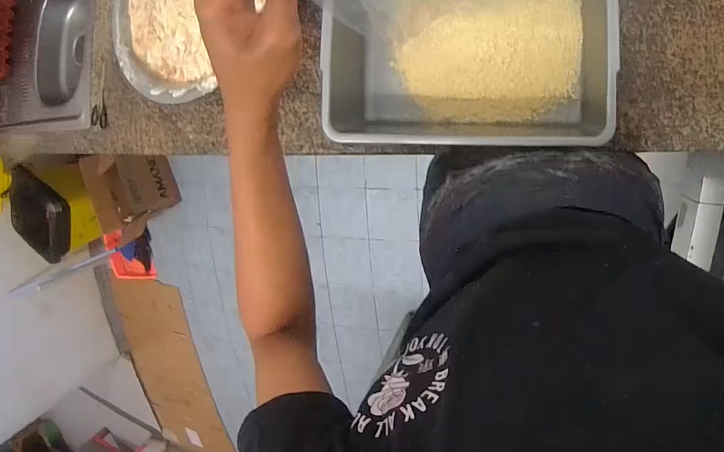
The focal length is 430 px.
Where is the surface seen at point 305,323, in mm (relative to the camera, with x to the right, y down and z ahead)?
(-58, 93, 402)

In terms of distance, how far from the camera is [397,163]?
5.247 feet

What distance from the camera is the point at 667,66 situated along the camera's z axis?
0.496 metres

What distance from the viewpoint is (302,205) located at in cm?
172.8

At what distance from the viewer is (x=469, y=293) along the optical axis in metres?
0.314

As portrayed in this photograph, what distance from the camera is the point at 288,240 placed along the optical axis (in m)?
0.362

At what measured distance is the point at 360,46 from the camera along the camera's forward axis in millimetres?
627

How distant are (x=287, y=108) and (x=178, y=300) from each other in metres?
1.840

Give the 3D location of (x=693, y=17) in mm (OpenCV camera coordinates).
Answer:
(514, -323, 459)

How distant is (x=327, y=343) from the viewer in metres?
1.887

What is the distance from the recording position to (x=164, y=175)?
188.5cm

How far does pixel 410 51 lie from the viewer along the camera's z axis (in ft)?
1.981

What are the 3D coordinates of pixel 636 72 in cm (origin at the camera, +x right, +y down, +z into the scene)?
(41.2, -22.7, 51.6)
